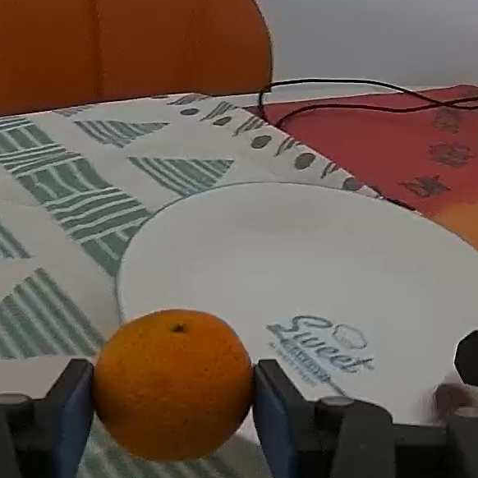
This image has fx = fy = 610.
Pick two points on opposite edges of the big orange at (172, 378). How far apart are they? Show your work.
Actual span: about 3.4 cm
Endpoints: (172, 310), (172, 459)
Span in the image = 459 - 310 = 149 px
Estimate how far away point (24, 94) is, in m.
0.70
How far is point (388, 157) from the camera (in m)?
0.53
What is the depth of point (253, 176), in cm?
44.4
